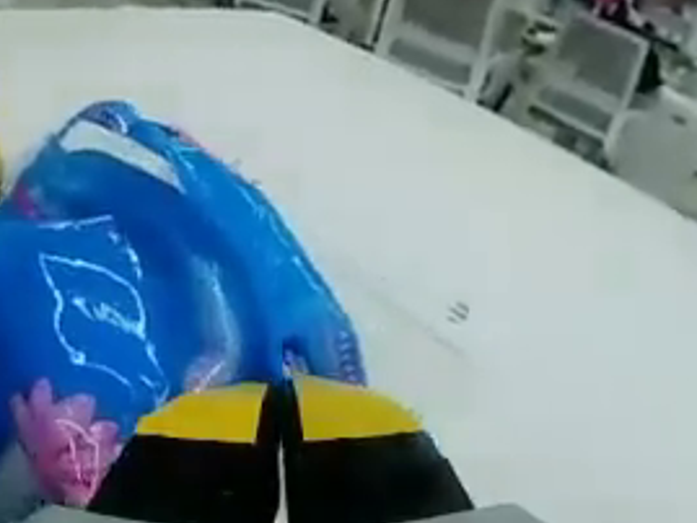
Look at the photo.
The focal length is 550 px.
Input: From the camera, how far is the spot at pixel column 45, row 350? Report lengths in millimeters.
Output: It's roughly 116 mm from the lens.
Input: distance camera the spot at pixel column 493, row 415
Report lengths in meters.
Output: Depth: 0.313 m.
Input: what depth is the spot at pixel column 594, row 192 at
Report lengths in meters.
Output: It's 0.721 m away.
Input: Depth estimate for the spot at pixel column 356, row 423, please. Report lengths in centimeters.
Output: Close to 9.5 cm.
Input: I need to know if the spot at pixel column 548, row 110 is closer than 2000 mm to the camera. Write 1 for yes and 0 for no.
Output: 0
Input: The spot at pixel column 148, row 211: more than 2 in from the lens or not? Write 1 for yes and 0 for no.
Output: 1
